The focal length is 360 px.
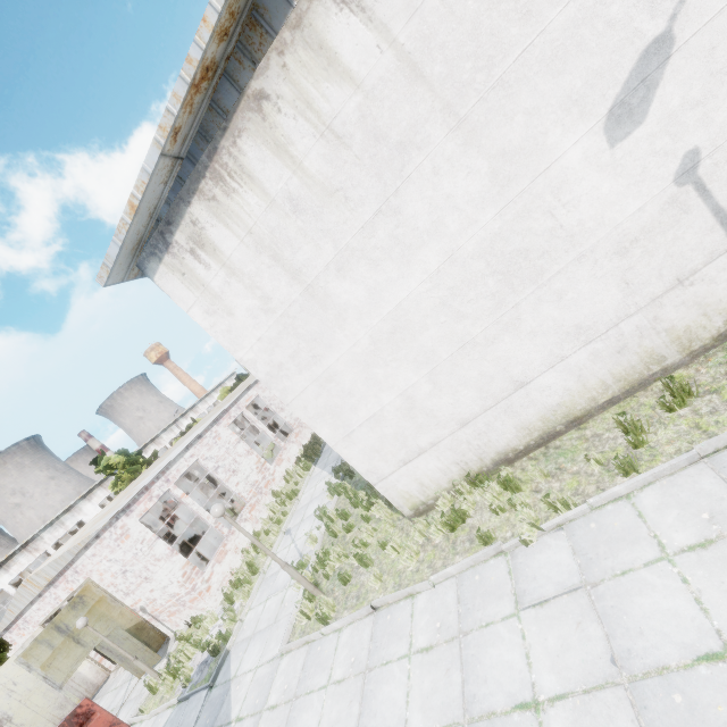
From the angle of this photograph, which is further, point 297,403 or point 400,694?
point 297,403

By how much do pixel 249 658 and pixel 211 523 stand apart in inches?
276

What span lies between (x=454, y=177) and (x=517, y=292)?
207 cm

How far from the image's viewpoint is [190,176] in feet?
20.5

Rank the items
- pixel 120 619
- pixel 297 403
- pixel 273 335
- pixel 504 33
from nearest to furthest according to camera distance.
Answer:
pixel 504 33 < pixel 273 335 < pixel 297 403 < pixel 120 619

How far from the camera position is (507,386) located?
263 inches

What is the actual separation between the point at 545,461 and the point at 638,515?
6.38 ft

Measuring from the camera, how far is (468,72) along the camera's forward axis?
5.02 meters

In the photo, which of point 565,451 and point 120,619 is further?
point 120,619

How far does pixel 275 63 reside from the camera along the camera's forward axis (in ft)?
17.7

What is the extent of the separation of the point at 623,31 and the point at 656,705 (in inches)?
295

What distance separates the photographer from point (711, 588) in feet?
12.2

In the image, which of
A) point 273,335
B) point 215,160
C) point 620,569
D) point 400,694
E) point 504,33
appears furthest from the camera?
point 273,335

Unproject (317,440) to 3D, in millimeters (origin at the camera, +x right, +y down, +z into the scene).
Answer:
(-2589, 4314, 20453)

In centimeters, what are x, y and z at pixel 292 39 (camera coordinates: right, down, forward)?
(-102, -467, 523)

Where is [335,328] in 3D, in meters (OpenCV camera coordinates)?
(-0.53, -0.65, 6.86)

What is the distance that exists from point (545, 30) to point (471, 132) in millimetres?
1366

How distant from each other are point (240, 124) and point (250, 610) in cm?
1272

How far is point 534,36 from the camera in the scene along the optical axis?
15.6 ft

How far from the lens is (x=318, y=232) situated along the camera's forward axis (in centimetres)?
622

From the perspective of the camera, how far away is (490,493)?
680 centimetres

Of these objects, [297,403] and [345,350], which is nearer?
[345,350]

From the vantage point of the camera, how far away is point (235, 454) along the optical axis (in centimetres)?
1825
